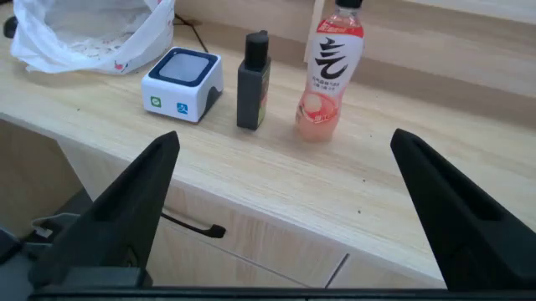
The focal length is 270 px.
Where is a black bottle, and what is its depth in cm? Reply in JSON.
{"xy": [254, 70], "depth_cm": 38.0}
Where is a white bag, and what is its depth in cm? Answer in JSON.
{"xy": [103, 36], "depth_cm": 63.0}
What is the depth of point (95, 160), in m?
0.417
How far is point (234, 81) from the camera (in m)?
0.541
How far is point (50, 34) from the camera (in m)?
0.530
